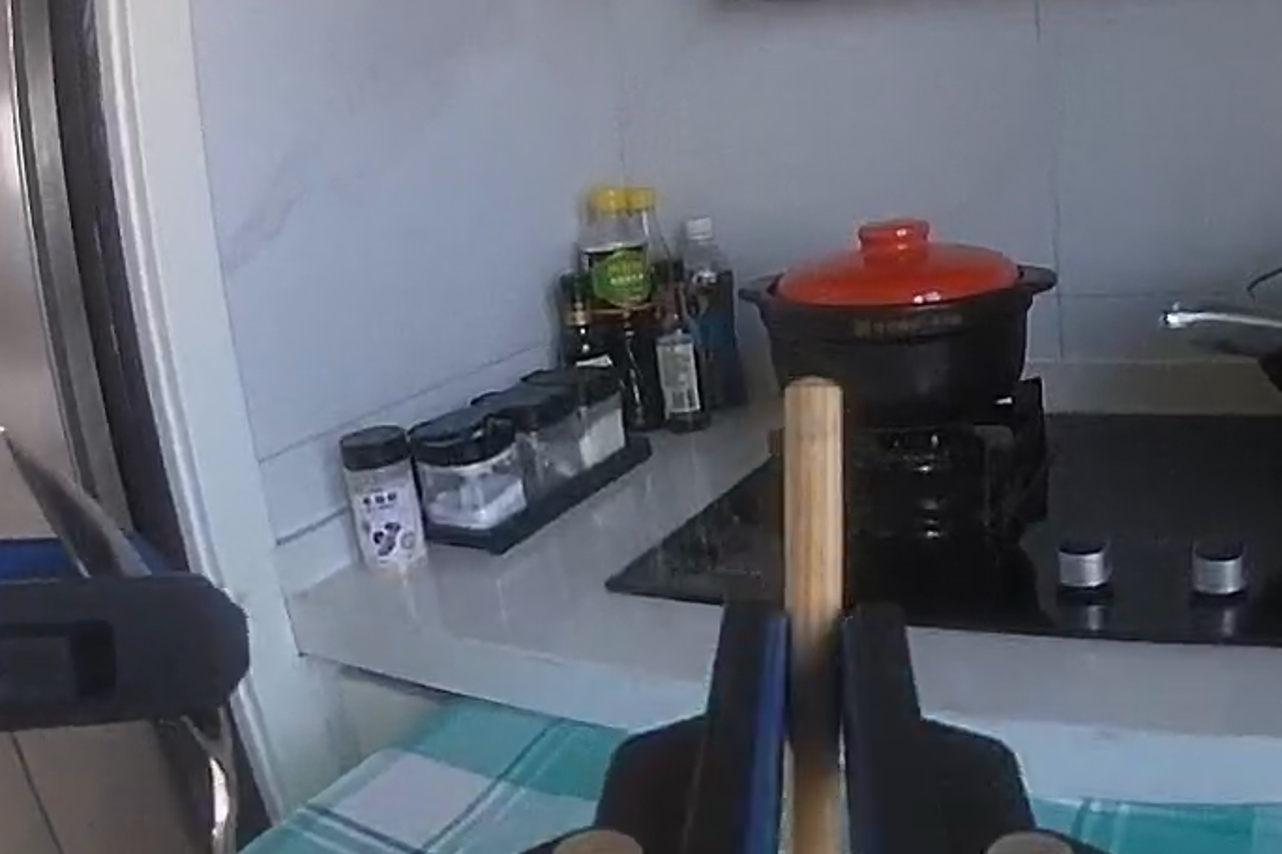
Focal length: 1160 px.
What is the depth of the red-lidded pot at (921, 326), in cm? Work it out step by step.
True span ≈ 20.1 cm
Edge pixels: (776, 277), (1019, 369)
Span in pixels = √((1019 - 776)² + (369 - 277)²) = 260 px
Depth = focal length · true span / span in pixels = 1160 · 20.1 / 260 = 89.7 cm
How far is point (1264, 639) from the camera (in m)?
0.620
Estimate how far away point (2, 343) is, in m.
0.851
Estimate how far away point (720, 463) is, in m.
1.053
